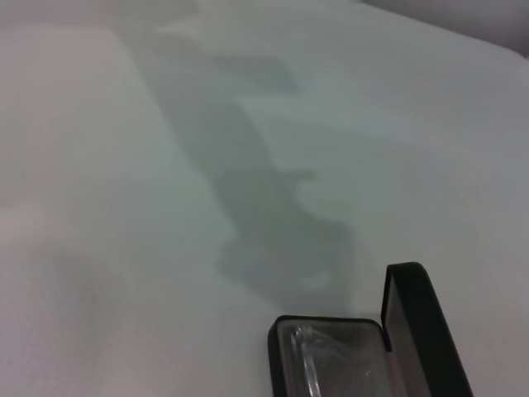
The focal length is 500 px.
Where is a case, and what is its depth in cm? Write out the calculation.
Location: (322, 356)
Opposite edges: (270, 330), (448, 330)
Apparent span = 448 - 270 = 178 px
True span: about 9.1 cm
Depth = focal length * true span / apparent span = 500 * 9.1 / 178 = 25.6 cm
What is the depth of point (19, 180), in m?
0.293
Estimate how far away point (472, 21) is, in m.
0.632
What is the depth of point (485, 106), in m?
0.520
